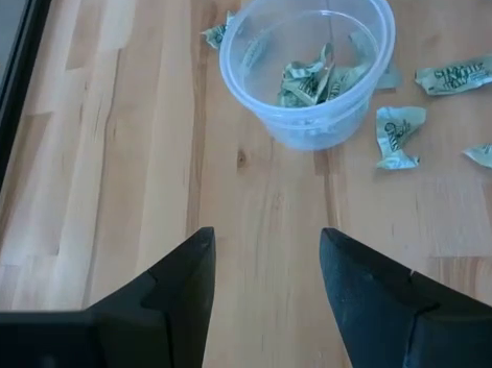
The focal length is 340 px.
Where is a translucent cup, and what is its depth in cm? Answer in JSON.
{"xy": [280, 30], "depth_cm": 25.0}
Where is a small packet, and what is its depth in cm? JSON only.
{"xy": [400, 121], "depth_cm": 25.1}
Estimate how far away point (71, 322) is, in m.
0.035
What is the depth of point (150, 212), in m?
0.299
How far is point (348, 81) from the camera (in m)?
0.232
